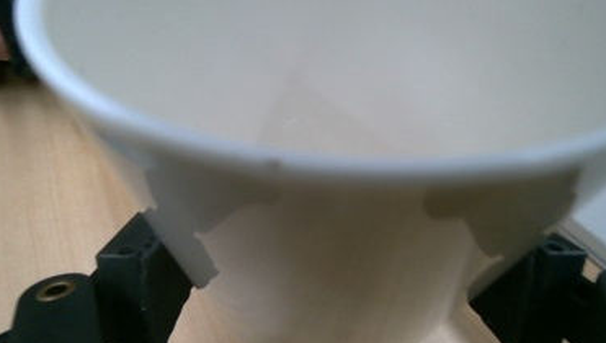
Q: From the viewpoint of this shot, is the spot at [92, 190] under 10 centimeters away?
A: no
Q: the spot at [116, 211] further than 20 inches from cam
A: no
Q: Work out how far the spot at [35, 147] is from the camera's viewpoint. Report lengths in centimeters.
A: 23.2 centimeters
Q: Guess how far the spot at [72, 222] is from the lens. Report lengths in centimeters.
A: 19.8 centimeters
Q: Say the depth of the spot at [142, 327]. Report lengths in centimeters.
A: 6.7 centimeters
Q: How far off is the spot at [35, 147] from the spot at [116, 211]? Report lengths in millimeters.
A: 87 millimeters
